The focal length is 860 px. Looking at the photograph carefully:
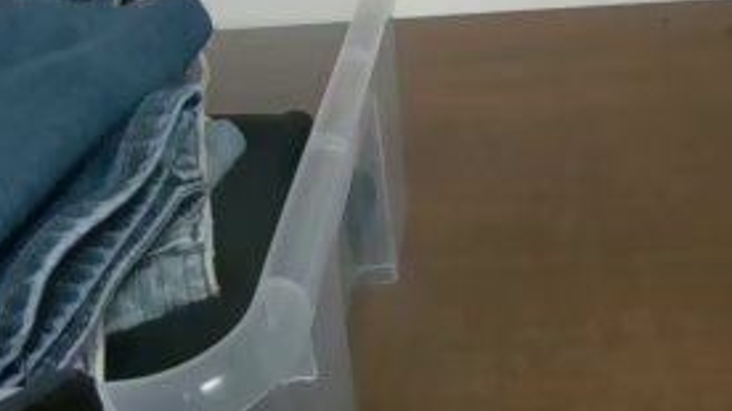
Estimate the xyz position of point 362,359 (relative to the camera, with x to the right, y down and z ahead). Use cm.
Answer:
(0.0, 5.9, 35.2)

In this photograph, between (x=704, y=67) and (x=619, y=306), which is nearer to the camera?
(x=619, y=306)

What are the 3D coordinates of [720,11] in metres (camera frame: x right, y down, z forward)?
(0.242, -0.131, 0.551)

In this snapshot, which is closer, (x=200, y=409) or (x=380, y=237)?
(x=200, y=409)

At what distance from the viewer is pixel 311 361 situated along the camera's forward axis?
0.186 meters

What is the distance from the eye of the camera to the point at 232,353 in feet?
0.578

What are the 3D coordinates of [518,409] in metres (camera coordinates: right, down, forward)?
(0.056, 0.073, 0.317)

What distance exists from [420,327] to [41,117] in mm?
164

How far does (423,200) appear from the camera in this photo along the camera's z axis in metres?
0.432

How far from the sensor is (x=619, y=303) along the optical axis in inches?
13.69

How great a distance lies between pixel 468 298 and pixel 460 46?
24.8 centimetres

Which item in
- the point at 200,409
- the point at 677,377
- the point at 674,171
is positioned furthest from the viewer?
the point at 674,171

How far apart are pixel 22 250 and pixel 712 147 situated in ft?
1.052

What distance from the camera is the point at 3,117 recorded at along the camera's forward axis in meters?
0.282

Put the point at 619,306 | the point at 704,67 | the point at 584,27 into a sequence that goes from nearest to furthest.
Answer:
1. the point at 619,306
2. the point at 704,67
3. the point at 584,27

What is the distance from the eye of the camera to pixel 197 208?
1.006 ft

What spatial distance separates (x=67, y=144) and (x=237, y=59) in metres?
0.150

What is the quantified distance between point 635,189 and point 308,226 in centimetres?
24.9

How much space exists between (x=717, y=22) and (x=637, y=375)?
319mm

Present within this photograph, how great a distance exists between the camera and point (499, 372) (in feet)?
1.090

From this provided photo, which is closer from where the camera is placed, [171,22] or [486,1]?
[171,22]

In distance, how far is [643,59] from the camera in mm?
515

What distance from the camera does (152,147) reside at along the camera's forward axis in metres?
0.288
